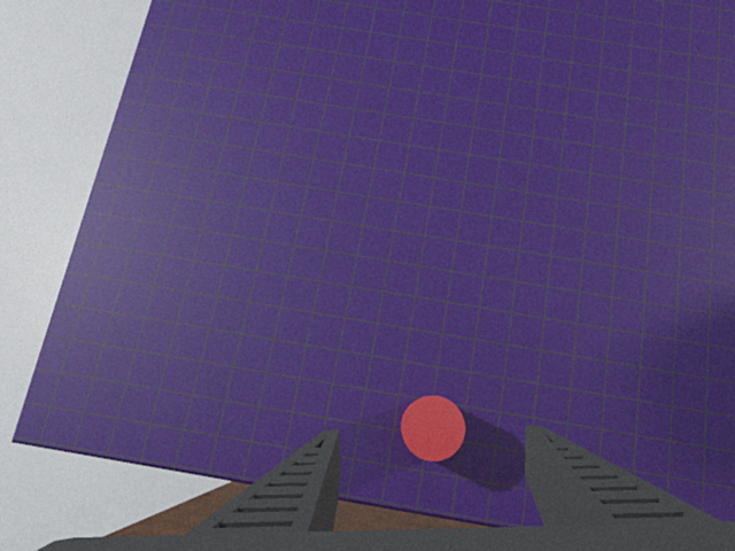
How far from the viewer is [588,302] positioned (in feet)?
1.108

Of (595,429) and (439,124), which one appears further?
(439,124)

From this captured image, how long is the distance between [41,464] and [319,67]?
122.1cm

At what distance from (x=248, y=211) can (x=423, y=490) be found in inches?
7.88

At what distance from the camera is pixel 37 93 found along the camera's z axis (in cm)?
146.6

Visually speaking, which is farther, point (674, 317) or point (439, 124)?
point (439, 124)

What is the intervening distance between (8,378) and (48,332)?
114.1cm

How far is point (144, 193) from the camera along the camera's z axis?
36.8cm

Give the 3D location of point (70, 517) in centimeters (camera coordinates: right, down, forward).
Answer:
(-62.3, 50.9, 122.0)

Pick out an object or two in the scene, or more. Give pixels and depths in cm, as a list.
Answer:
- cylinder (433, 428): 29.7 cm

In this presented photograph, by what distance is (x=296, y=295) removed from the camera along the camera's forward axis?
0.348 metres

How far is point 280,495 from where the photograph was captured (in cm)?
11.7

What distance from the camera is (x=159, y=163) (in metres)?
0.373

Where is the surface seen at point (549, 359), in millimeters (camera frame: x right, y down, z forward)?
(109, 51, 331)

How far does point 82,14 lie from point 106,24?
7.4 cm

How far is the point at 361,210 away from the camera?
14.13 inches

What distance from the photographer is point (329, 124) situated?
374mm
